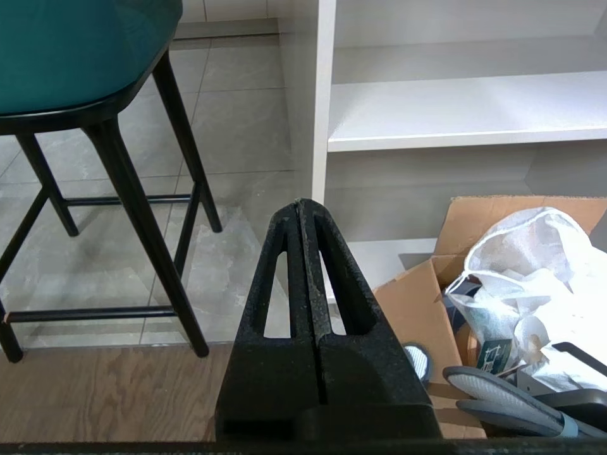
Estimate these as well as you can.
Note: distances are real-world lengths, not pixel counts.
est. distance the point at <131, 402> to the point at <226, 49> - 171.2 centimetres
range to the point at <226, 49> - 195.1 centimetres
foreground pick, the point at <471, 320> vs the point at <83, 339> - the point at <471, 320>
the point at <597, 127> to the point at <494, 347> dist - 31.5 centimetres
measured depth of the point at <494, 347> - 58.3 centimetres
distance camera to the point at <597, 127> - 55.5 centimetres
Euclidean distance the point at <471, 320> to the point at <458, 400> - 11.2 centimetres
